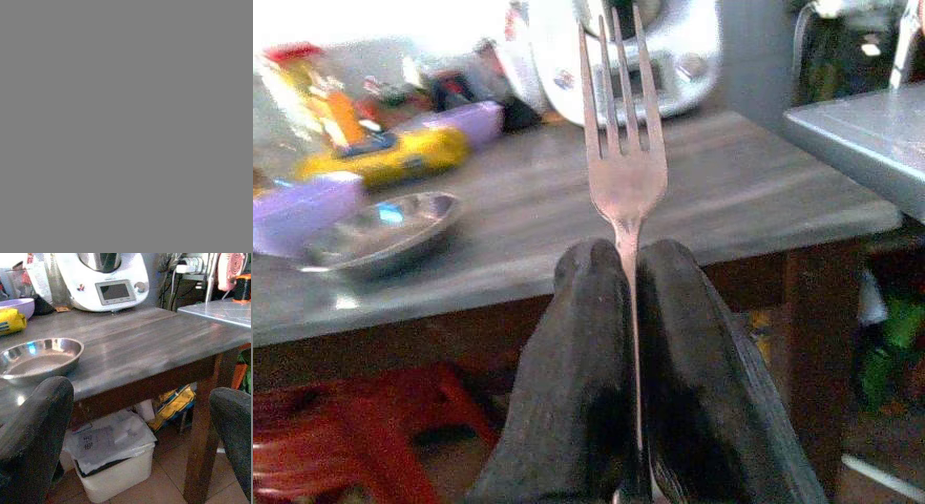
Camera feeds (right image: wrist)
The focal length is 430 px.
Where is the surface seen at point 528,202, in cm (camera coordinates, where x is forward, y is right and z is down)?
(45.7, -6.4, -4.9)

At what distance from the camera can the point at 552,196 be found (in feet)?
1.494

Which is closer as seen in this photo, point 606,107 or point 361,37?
point 606,107

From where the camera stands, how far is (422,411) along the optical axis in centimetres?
74.2

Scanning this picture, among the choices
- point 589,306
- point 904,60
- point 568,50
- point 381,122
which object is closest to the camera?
point 589,306

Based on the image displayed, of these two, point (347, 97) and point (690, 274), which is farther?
point (347, 97)

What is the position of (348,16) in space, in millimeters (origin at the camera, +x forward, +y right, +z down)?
(856, -483, -463)

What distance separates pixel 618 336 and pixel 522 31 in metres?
0.878

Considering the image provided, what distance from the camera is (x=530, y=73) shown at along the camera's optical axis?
0.824 metres

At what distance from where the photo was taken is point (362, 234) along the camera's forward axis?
1.436ft

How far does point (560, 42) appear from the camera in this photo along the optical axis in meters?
0.674

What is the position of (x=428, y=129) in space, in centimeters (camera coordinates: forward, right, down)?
(68.0, -25.5, -19.0)

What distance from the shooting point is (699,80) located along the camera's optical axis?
0.615 metres

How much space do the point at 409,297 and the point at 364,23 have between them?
2.588ft

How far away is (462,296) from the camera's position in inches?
12.72

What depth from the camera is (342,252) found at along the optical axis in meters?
0.419

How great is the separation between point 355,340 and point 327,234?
0.455 feet

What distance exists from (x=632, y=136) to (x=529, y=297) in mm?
220

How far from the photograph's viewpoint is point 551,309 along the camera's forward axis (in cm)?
7.3

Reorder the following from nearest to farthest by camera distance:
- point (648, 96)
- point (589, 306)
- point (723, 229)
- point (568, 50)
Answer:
point (589, 306) → point (648, 96) → point (723, 229) → point (568, 50)

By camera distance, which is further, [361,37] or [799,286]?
[361,37]

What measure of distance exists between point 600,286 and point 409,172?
0.636 m

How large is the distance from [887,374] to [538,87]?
89.3cm
